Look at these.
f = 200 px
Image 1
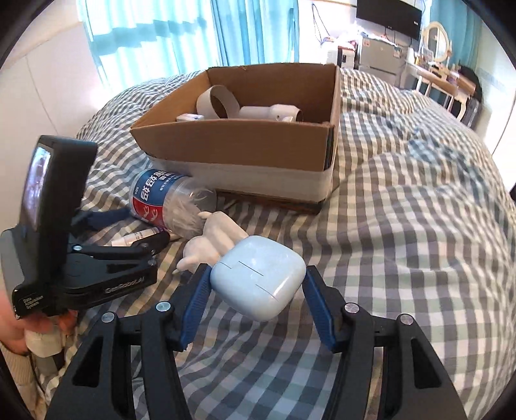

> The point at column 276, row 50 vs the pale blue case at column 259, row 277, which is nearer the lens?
pale blue case at column 259, row 277
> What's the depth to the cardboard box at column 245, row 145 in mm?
154
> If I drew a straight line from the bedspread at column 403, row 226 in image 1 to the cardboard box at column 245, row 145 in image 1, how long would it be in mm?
144
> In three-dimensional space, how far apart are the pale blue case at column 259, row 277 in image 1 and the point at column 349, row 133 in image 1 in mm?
278
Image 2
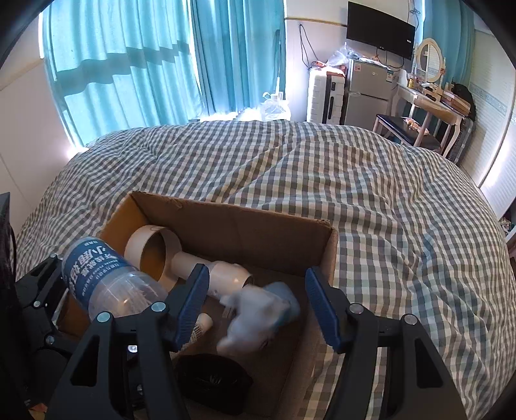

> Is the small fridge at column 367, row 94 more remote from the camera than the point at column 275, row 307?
Yes.
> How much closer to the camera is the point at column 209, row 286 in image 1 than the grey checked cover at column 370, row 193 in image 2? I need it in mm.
176
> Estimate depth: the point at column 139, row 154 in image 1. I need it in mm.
283
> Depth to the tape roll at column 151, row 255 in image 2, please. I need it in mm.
213
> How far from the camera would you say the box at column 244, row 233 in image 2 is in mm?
181
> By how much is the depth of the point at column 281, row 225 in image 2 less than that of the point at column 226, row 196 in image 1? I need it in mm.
72
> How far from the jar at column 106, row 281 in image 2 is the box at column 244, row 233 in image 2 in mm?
124
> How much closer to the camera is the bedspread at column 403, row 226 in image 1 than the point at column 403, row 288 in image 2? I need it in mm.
60
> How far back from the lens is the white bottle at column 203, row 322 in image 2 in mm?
186
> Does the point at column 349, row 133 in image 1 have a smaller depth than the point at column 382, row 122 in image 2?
Yes.
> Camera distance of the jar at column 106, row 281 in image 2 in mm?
98
